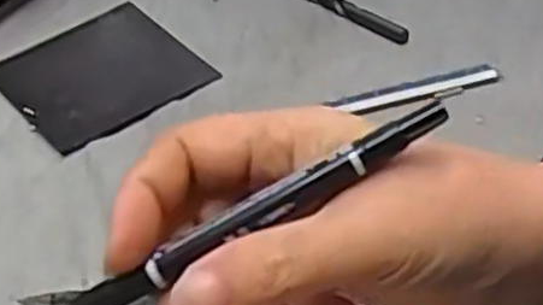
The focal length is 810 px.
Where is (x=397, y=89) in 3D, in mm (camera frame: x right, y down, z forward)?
(70, -34, 440)

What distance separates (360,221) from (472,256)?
0.111ft

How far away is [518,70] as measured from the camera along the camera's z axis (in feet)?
1.46

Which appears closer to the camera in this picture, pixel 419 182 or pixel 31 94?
pixel 419 182

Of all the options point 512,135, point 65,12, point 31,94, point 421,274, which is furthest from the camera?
point 65,12

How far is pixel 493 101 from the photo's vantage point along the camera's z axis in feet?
1.41

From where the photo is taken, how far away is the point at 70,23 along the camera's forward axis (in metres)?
0.52

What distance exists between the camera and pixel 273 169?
23.2 centimetres

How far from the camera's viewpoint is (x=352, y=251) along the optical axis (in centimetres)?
21.3

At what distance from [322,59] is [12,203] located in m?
0.18

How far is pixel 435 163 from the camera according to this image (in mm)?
227

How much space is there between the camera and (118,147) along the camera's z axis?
1.407 ft

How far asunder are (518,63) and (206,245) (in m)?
0.29

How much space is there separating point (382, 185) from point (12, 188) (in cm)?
25.1

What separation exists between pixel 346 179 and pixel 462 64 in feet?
0.82

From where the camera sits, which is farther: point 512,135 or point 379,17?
point 379,17

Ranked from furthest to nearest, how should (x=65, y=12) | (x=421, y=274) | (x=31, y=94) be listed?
(x=65, y=12) > (x=31, y=94) > (x=421, y=274)

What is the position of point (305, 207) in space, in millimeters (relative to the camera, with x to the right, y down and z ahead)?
(9, 15, 220)

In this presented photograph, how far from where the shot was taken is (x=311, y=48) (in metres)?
0.48

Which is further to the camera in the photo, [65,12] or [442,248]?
[65,12]

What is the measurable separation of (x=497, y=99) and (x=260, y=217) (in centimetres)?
25.0

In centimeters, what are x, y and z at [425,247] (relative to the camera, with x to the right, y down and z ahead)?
(4.2, 2.6, 21.7)

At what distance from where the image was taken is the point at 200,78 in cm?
46.5
